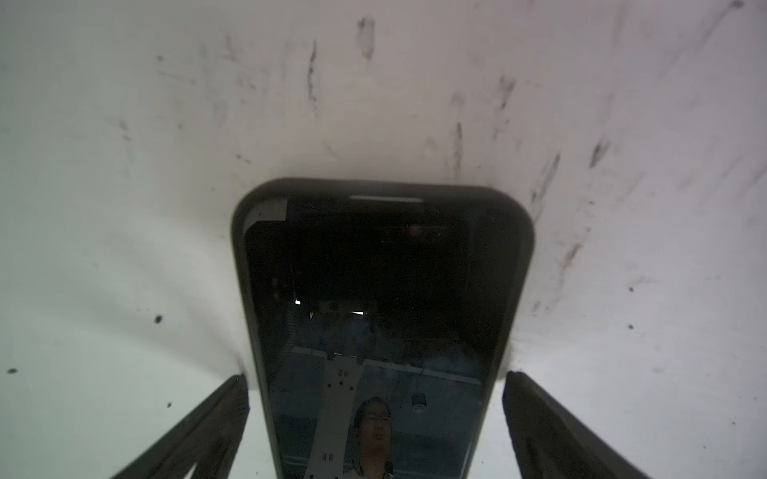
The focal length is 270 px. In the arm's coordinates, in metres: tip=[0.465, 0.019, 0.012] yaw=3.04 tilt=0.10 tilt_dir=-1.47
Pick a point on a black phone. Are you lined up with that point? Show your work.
Black phone: pixel (382, 273)
Going straight down, the gripper lands at: (375, 391)
Error right in the picture: about 0.002 m
Error up in the picture: about 0.043 m
Picture right, in the arm's axes = (cos(yaw), sin(yaw)) = (cos(3.04), sin(3.04)) = (-0.995, 0.101)
Picture up, in the arm's axes = (-sin(yaw), cos(yaw)) = (-0.101, -0.995)
Move = error right * picture right + error up * picture up = 0.002 * (-0.995, 0.101) + 0.043 * (-0.101, -0.995) = (-0.006, -0.043) m
Target = tip + move = (0.465, 0.019) + (-0.006, -0.043) = (0.459, -0.024) m
Distance to move = sqrt((-0.006)^2 + (-0.043)^2) = 0.043 m
Lined up (within 0.02 m)? 0.043 >= 0.02, so no
